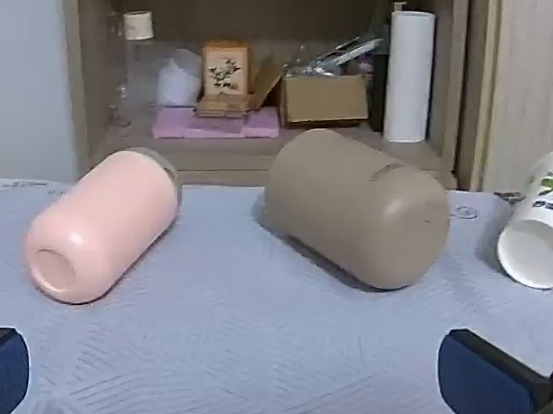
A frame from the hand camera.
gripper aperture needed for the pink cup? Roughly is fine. It's about 6 centimeters across.
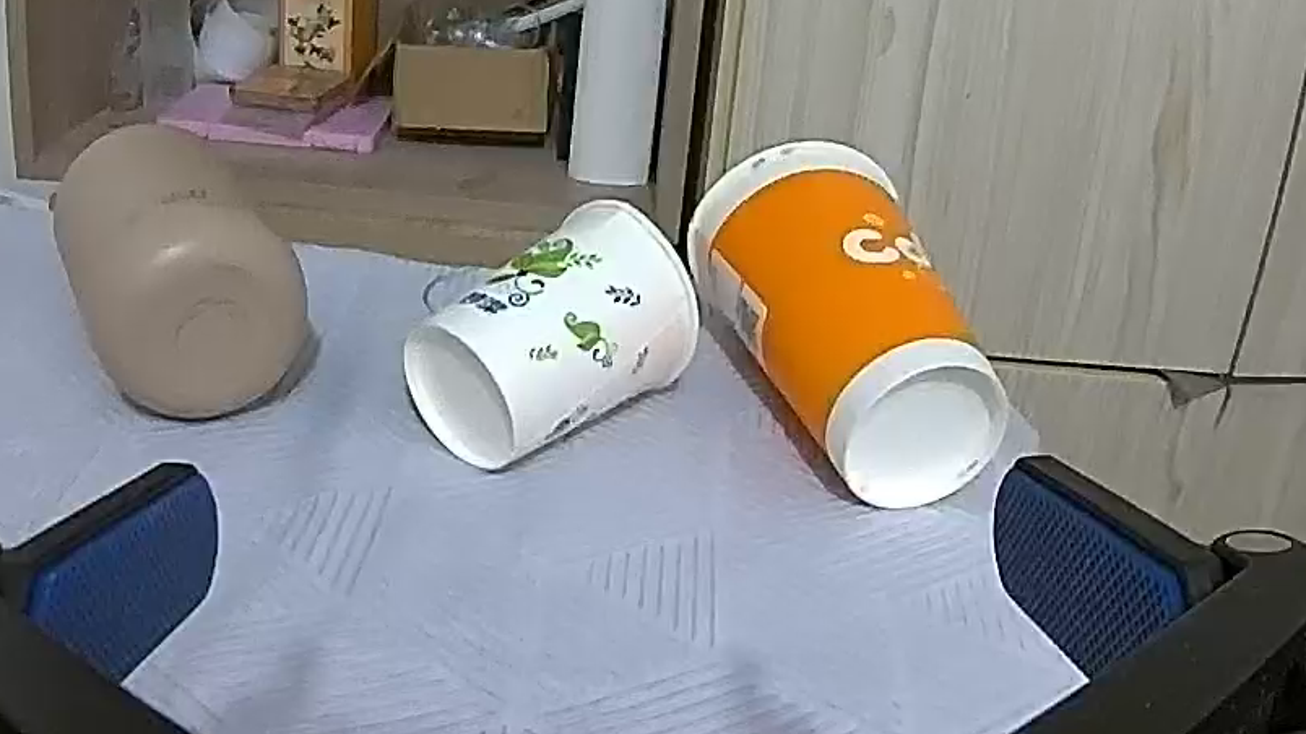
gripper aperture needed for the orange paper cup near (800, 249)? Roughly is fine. It's about 7 centimeters across.
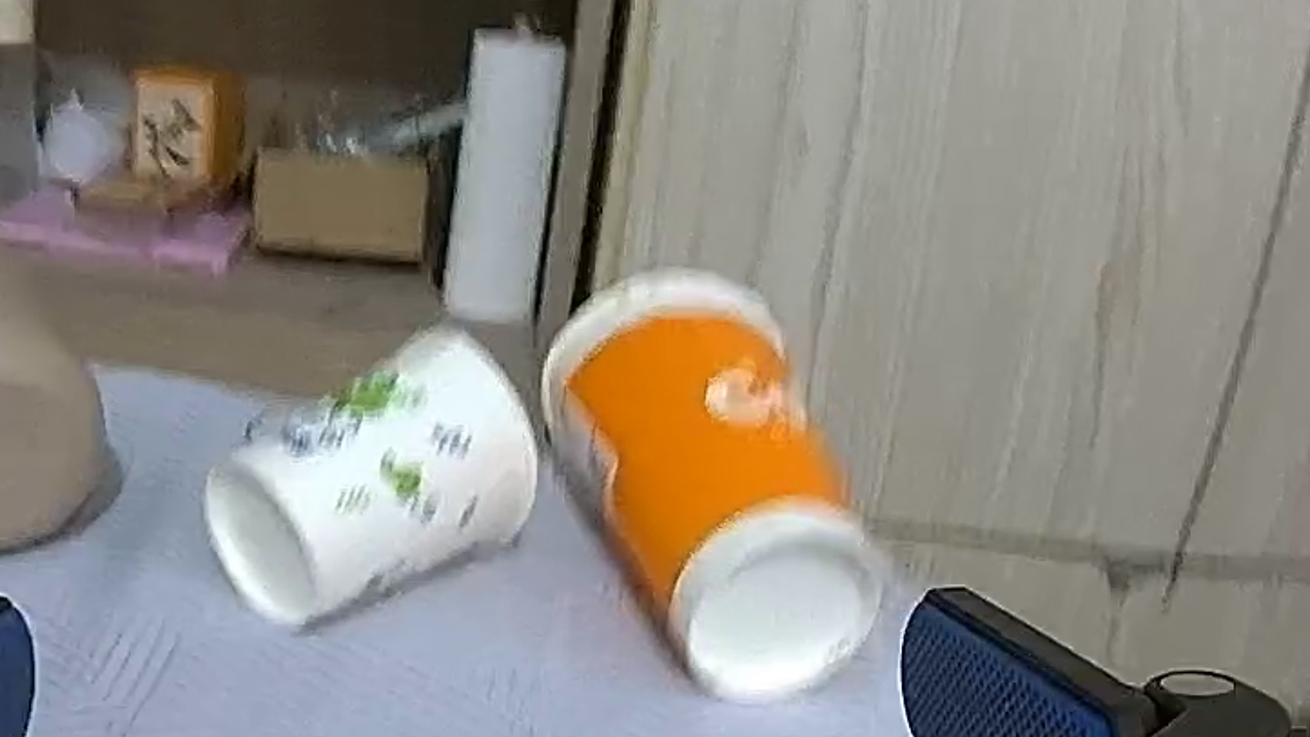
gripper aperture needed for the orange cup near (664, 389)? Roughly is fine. It's about 7 centimeters across.
